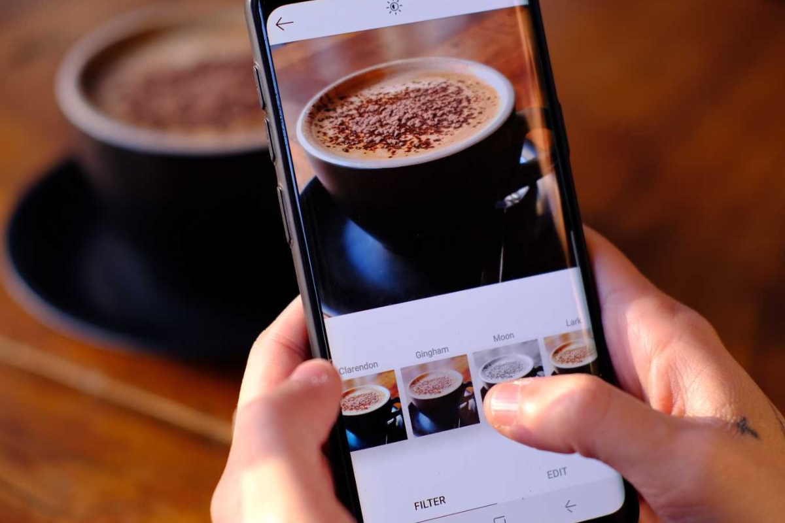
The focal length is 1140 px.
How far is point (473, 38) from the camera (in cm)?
33.4
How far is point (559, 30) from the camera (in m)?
0.544
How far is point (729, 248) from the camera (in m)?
0.426
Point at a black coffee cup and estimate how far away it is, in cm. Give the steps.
Location: (176, 171)
Endpoints: (94, 32), (256, 298)
Size in the image = √((256 − 94)² + (298 − 32)²) = 311 px
Physical size ≈ 11.0 cm
Distance = focal length × physical size ÷ size in the image = 1140 × 11.0 ÷ 311 = 40.3 cm
